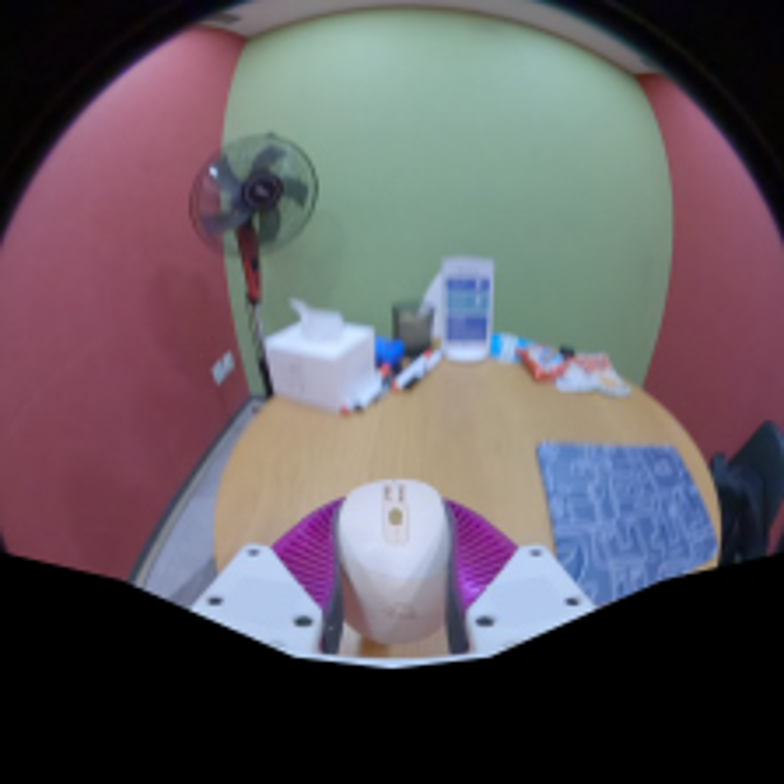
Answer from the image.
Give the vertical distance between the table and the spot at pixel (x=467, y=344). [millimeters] 35 mm
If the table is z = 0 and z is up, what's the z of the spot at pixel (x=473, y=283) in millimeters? 160 mm
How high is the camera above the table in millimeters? 265 mm
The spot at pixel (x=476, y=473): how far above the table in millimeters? 0 mm
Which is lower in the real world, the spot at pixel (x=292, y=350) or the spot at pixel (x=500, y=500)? the spot at pixel (x=500, y=500)
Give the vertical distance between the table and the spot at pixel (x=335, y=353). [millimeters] 94 mm
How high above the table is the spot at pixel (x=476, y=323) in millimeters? 81 mm
